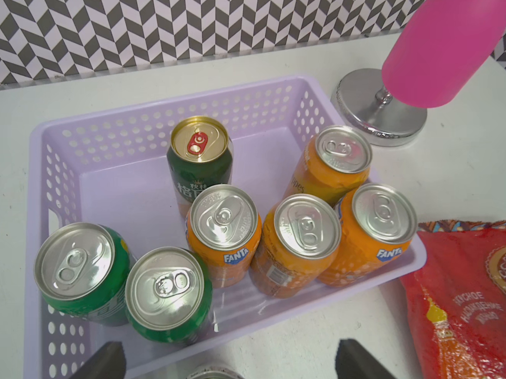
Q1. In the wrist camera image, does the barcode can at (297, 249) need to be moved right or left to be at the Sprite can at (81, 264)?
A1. left

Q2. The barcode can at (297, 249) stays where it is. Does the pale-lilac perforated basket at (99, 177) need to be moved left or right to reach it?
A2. right

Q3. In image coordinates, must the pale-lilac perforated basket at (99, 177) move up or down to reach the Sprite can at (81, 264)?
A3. down

